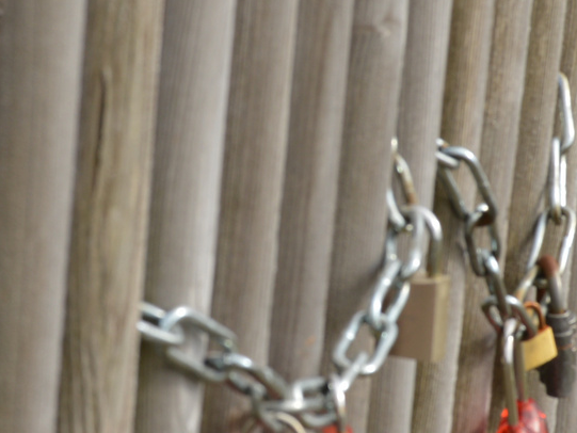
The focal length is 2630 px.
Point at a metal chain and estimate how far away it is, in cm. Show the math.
Pixel: (348, 353)
Endpoints: (206, 381), (437, 242)
Size in the image = √((437 - 206)² + (381 - 242)²) = 270 px
Real size ≈ 11.8 cm
Distance from the camera = focal length · real size / size in the image = 2630 · 11.8 / 270 = 114.9 cm
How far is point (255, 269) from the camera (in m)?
1.122
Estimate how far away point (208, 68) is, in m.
1.071
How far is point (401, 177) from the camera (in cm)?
121.7
